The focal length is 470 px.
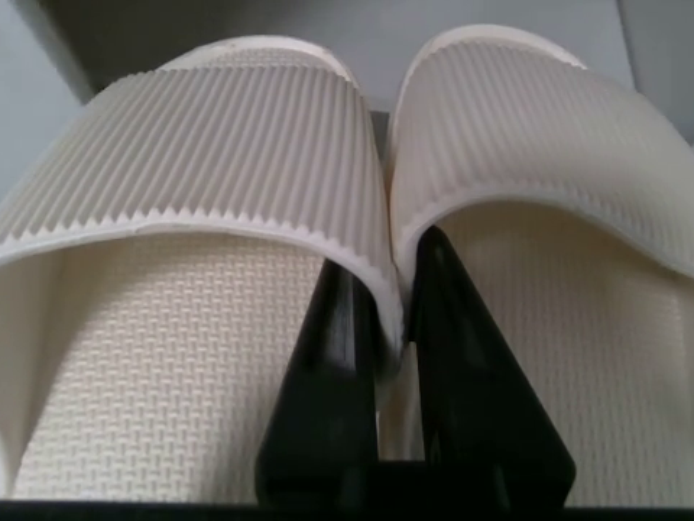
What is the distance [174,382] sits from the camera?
11.2 centimetres

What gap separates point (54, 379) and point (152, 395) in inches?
1.08

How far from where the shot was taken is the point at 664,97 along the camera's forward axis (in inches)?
9.50

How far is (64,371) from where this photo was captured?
0.388 feet

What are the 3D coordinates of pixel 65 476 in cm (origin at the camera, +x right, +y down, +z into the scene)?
(-6.3, 4.9, 10.6)

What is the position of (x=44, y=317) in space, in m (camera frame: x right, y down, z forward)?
(-0.077, 0.015, 0.119)

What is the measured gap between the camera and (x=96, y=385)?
11.6cm

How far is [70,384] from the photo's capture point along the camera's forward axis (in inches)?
4.60

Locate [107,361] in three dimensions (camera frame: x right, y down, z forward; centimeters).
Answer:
(-6.0, 2.5, 11.8)

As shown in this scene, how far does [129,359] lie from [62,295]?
2.4cm

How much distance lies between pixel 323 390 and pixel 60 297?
84 mm

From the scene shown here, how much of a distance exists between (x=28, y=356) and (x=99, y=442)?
0.028 meters

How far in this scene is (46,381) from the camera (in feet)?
0.386

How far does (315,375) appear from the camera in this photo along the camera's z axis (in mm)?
77

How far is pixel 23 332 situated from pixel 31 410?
0.064 ft

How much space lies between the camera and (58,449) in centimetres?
11.0

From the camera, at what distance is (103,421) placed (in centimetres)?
11.2
